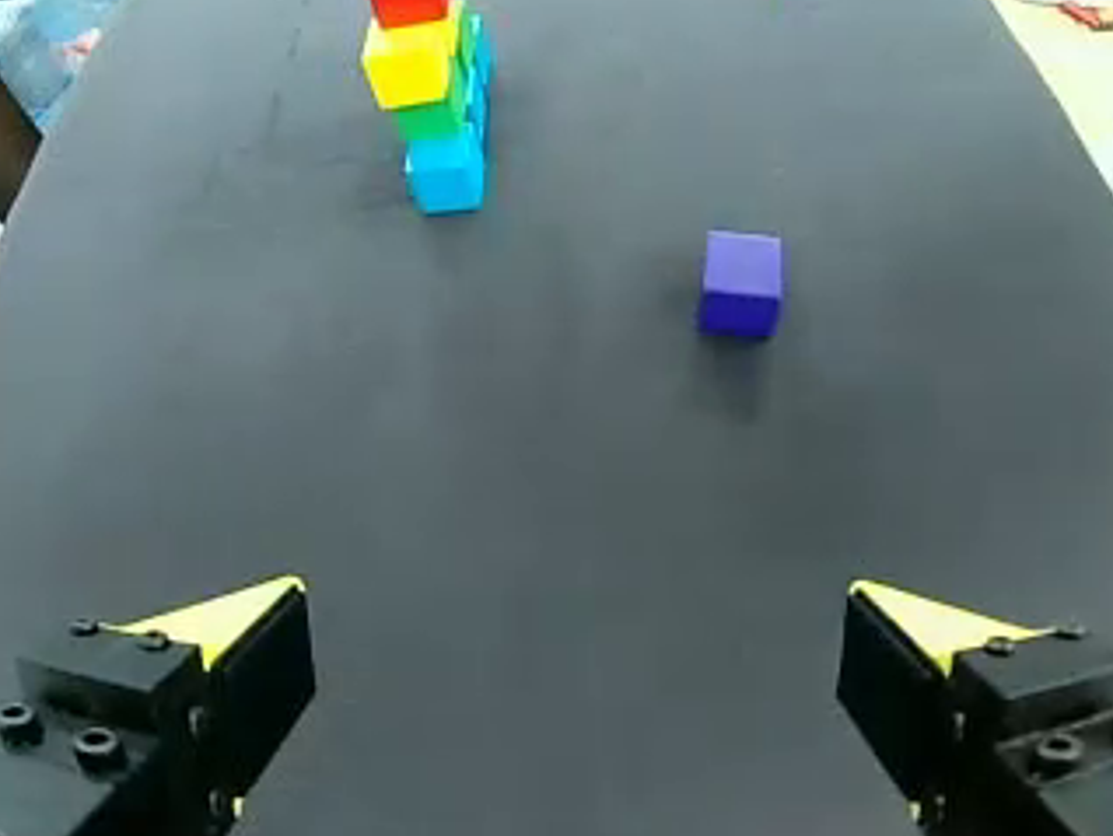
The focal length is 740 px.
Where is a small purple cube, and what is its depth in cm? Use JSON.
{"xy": [743, 264], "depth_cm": 27.9}
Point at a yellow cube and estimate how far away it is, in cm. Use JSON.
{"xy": [411, 61], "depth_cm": 28.5}
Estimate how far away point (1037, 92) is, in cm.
35.7
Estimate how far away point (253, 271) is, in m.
0.344
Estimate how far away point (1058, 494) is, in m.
0.243
